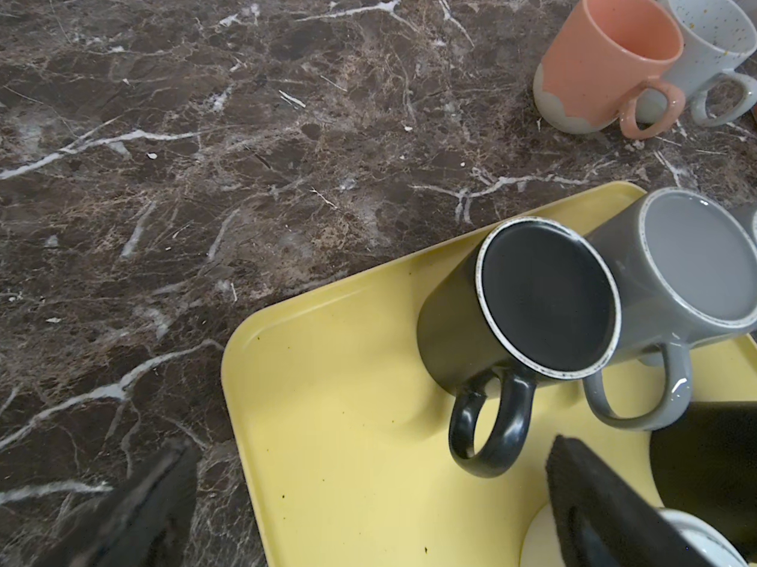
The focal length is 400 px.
With the white cup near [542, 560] as the fixed target, is the orange mug moved down or up in the image?
down
Quick check: is the orange mug less than 5cm wide?
no
